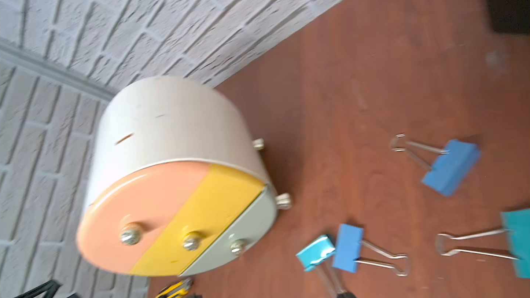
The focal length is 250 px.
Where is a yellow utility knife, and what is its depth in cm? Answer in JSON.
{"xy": [176, 292], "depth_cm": 53.8}
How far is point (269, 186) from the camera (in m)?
0.324
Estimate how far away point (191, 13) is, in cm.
49.0
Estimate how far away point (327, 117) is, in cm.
37.8
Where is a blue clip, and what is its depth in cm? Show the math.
Pixel: (317, 252)
Opposite edges: (302, 263), (331, 241)
Span in pixels = √((331 − 302)² + (263 − 241)²) = 36 px
Real span ≈ 5.1 cm
Distance = focal length × real span / span in pixels = 250 × 5.1 / 36 = 35.4 cm
